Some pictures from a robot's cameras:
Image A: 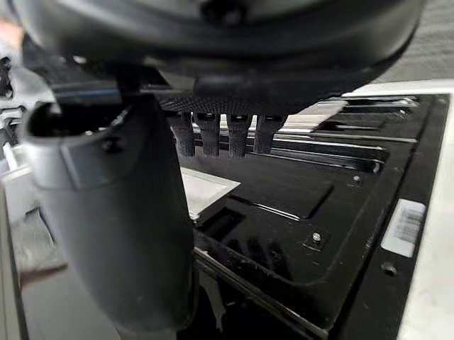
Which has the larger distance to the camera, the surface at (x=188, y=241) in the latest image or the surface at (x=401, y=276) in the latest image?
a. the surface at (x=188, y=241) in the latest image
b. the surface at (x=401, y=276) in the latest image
b
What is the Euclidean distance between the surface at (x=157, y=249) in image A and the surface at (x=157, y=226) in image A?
7mm
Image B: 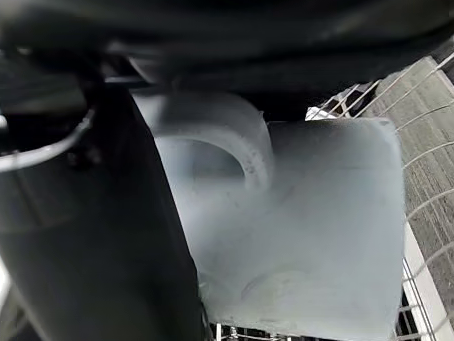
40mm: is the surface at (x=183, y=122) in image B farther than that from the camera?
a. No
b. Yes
b
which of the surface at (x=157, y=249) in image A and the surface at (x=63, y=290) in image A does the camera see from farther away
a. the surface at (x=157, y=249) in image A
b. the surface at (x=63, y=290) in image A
b
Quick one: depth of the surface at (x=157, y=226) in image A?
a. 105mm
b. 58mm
b
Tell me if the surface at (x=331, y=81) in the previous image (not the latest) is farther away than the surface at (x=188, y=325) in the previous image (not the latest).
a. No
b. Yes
a
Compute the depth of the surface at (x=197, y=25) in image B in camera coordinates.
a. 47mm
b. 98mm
a
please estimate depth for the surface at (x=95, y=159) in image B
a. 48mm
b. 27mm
a
